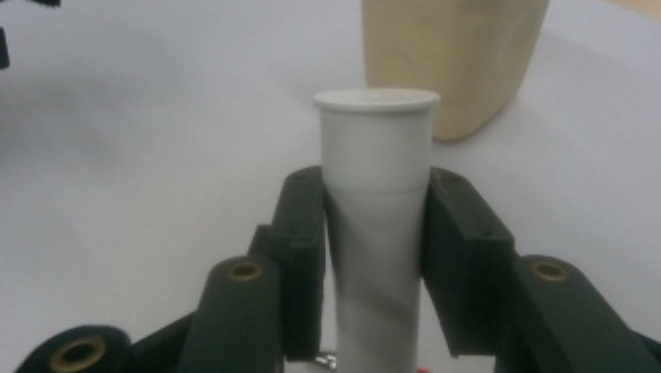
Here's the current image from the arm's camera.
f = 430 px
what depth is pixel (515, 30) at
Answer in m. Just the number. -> 0.218
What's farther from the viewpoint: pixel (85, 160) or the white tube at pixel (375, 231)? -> pixel (85, 160)
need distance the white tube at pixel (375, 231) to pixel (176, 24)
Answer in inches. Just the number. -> 14.3
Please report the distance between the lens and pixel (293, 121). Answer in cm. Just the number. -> 29.2
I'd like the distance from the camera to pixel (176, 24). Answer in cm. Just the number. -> 37.6
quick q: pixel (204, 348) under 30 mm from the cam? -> No.
